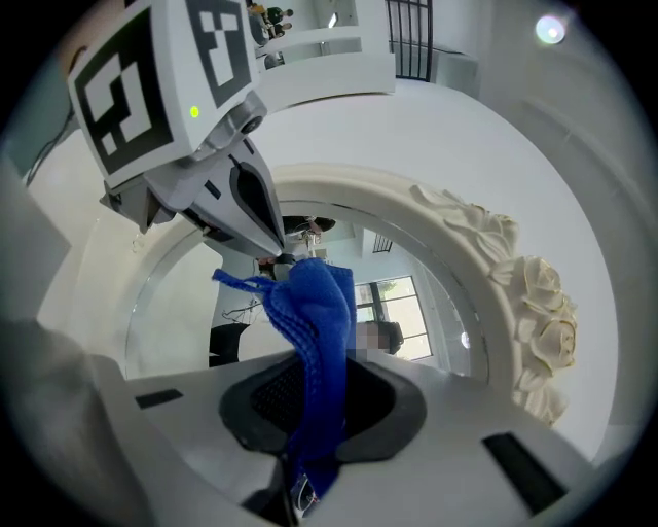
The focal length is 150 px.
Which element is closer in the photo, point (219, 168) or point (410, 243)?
point (219, 168)

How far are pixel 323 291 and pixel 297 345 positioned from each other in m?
0.036

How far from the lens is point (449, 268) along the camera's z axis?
128 millimetres

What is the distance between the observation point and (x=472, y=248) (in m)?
0.102

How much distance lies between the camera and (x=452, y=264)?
12.3cm

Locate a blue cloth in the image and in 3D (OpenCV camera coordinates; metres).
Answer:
(314, 310), at (-0.009, 0.026, 0.092)

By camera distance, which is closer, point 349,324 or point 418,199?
point 349,324

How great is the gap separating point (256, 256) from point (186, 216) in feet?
0.233

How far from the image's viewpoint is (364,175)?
6.30 inches

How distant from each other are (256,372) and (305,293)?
5.1 centimetres

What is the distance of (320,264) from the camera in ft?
0.329

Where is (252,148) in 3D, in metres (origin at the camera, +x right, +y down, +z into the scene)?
(-0.068, -0.105, 0.110)

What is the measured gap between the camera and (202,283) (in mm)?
608

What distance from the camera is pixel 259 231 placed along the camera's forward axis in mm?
122

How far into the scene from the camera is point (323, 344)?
0.082 meters

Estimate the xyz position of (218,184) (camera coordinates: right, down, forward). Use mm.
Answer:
(-72, -54, 82)

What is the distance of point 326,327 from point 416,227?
0.127 metres

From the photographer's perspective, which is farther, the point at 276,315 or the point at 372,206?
the point at 372,206
